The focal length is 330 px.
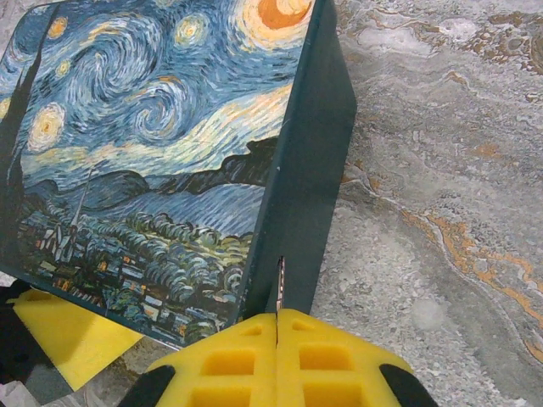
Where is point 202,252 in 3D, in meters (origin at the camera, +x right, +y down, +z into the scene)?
(-0.020, 0.014, 0.094)

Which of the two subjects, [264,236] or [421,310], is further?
[421,310]

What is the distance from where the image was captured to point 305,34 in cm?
9.9

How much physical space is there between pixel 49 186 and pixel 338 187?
0.402 ft

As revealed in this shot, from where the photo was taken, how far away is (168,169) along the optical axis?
4.18 inches

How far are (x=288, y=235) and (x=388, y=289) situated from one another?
64 millimetres

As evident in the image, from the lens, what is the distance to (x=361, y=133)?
6.53 inches

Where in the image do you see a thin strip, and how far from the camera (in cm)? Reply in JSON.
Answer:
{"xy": [280, 275], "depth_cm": 10.1}

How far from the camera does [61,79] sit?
141mm

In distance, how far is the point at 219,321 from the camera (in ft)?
0.284

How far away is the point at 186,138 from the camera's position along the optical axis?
10.6 cm

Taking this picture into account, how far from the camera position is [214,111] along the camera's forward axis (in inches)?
4.13

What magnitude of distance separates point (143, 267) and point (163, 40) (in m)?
0.083

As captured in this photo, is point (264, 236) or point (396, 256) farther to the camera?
point (396, 256)

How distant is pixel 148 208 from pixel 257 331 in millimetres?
53

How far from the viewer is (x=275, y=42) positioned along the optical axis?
4.03 inches

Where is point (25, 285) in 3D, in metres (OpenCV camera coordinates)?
(-0.119, 0.039, 0.158)

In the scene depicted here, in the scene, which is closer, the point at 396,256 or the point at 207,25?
the point at 207,25
